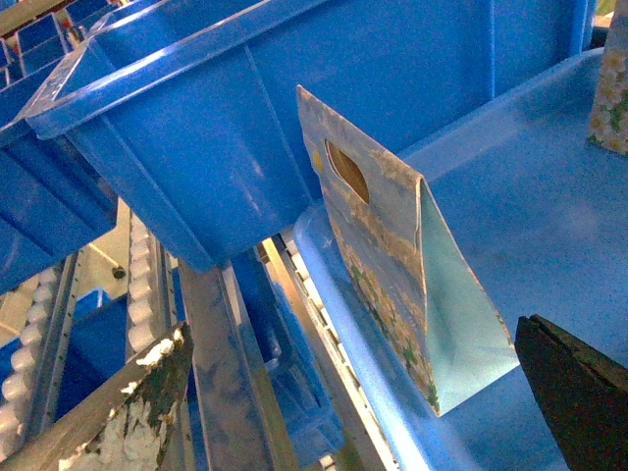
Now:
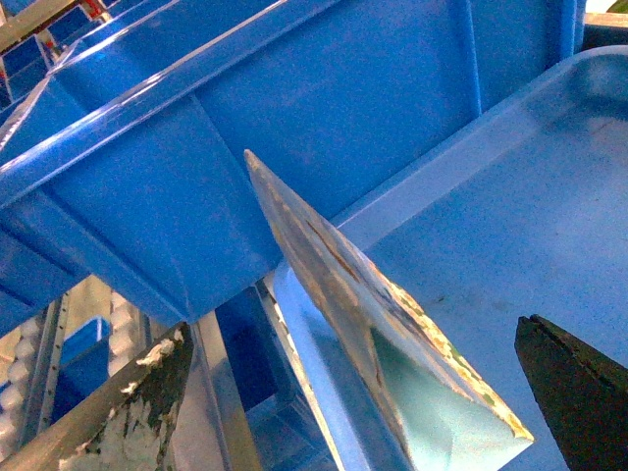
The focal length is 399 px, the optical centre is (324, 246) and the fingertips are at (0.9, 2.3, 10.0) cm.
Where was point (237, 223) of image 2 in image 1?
[263, 176]
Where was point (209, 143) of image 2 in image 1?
[256, 96]
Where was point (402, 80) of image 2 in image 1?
[427, 61]
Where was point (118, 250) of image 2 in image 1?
[161, 185]
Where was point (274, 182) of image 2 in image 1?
[323, 113]
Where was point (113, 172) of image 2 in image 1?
[169, 109]
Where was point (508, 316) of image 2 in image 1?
[506, 265]
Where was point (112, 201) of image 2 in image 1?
[164, 137]
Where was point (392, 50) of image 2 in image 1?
[419, 31]
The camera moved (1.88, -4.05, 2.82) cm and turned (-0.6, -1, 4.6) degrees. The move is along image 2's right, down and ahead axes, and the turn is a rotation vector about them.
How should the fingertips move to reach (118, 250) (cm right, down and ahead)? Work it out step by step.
In image 1: (161, 185)
Lens distortion: small
Without the rotation = (161, 185) rotated by (0.6, 1, -4.6) degrees = (164, 194)
Parallax in y = 194 - 250 = -56 px
Pixels from centre = 194 - 246 = -52 px
Depth = (focal length * move down - pixels from centre * move ahead) / parallax = (399 * (-4.05) - (-52) * 2.82) / (-56) = (-1615.95 - (-146.64)) / (-56) = -1469.31 / (-56) = 26.2 cm
Right of the camera = (x - centre x) * depth / focal length = (118 - 324) * 26.2 / 399 = -13.5 cm
Down from the camera = (y - centre y) * depth / focal length = (250 - 246) * 26.2 / 399 = 0.3 cm
From the fingertips = (right, down, depth) - fingertips = (-13.5, 0.3, 26.2) - (0.9, 2.3, 10.0) = (-14.4, -2.0, 16.2) cm
Between the fingers? no
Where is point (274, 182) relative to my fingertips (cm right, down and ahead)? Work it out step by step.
In image 1: (323, 113)
Lens distortion: small
Without the rotation = (323, 113) rotated by (0.6, 1, -4.6) degrees = (319, 109)
Parallax in y = 109 - 182 = -73 px
Pixels from centre = 109 - 246 = -137 px
Depth = (focal length * move down - pixels from centre * move ahead) / parallax = (399 * (-4.05) - (-137) * 2.82) / (-73) = (-1615.95 - (-386.34)) / (-73) = -1229.61 / (-73) = 16.8 cm
Right of the camera = (x - centre x) * depth / focal length = (274 - 324) * 16.8 / 399 = -2.1 cm
Down from the camera = (y - centre y) * depth / focal length = (182 - 246) * 16.8 / 399 = -2.7 cm
From the fingertips = (right, down, depth) - fingertips = (-2.1, -2.7, 16.8) - (0.9, 2.3, 10.0) = (-3.0, -5.0, 6.8) cm
Between the fingers? no
